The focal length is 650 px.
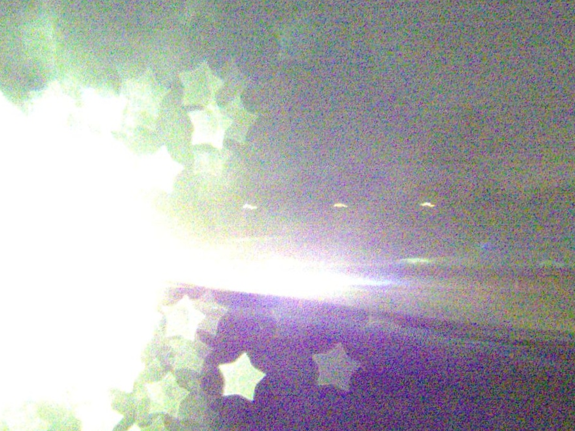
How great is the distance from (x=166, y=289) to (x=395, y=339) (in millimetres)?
8452

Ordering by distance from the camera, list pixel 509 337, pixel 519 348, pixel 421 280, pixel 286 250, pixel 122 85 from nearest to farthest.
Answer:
1. pixel 122 85
2. pixel 519 348
3. pixel 509 337
4. pixel 421 280
5. pixel 286 250

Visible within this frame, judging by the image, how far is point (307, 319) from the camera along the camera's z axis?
12.0 meters

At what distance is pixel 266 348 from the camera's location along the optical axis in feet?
31.1

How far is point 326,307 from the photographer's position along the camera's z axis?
11.4m

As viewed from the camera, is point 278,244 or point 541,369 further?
point 278,244

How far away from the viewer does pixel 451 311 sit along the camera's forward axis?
9314mm

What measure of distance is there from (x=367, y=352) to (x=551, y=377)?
263 centimetres

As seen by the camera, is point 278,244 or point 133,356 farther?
point 278,244

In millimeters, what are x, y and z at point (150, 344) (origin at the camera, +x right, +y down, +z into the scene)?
(-2104, 1928, 9847)

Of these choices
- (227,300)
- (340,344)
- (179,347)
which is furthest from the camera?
(227,300)

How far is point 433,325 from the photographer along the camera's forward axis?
30.4 feet

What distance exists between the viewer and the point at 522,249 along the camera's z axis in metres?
14.7

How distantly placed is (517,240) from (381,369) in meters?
7.72

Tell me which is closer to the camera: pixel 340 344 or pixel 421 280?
pixel 340 344

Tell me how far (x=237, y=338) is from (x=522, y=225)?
6.66 metres

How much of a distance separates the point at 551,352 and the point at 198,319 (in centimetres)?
853

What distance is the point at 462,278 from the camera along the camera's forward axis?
3142 cm

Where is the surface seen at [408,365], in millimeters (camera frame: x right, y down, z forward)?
(1594, 1976, 9257)

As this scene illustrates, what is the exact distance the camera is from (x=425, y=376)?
7788 mm

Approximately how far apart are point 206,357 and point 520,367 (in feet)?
12.2

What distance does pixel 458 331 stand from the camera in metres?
9.19

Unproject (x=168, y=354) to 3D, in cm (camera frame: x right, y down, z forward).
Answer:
(-165, 189, 894)
